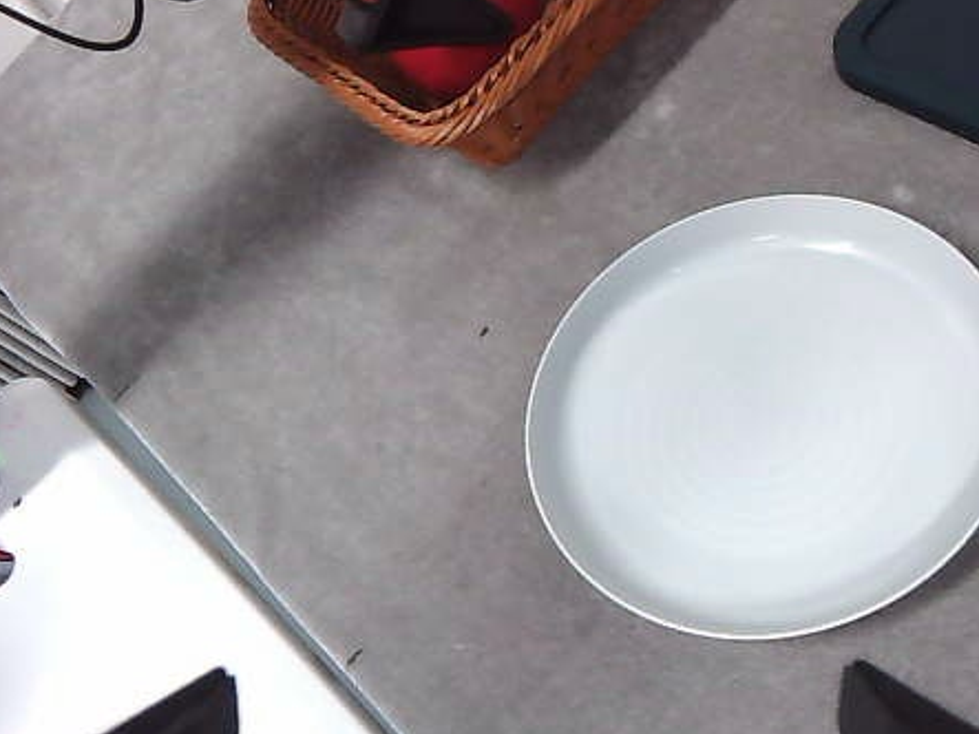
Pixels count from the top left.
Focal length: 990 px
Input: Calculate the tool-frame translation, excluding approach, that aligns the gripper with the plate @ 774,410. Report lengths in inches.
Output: Go 3.6 inches right and 2.0 inches down.
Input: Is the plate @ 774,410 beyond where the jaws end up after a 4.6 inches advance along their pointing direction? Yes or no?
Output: yes
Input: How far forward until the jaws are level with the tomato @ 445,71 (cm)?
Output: Looks like 40.2 centimeters.
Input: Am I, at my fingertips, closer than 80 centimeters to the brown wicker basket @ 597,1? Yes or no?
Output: yes
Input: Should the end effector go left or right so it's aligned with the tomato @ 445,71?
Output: Hmm, left.
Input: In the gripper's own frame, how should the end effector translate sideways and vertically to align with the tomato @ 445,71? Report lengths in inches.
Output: It's 1.7 inches left and 2.8 inches up.
